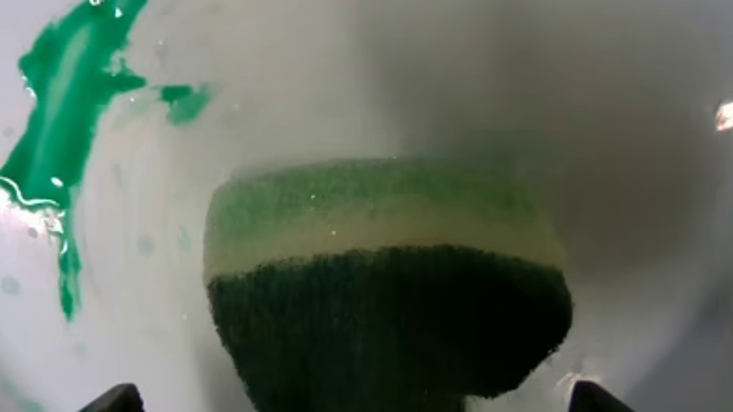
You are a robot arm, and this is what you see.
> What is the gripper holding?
The gripper doesn't appear to be holding anything.
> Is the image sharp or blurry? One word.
Blurry
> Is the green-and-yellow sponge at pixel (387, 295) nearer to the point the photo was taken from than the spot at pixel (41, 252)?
Yep
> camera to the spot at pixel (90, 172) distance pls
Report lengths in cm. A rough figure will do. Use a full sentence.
The picture puts the spot at pixel (90, 172) at a depth of 10 centimetres.
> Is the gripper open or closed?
The gripper is open, with its dark tips far apart.
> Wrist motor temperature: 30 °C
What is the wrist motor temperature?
30 °C
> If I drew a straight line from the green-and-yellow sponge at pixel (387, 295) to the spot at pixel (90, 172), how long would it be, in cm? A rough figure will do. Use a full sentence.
As the crow flies, the green-and-yellow sponge at pixel (387, 295) to the spot at pixel (90, 172) is 6 centimetres.
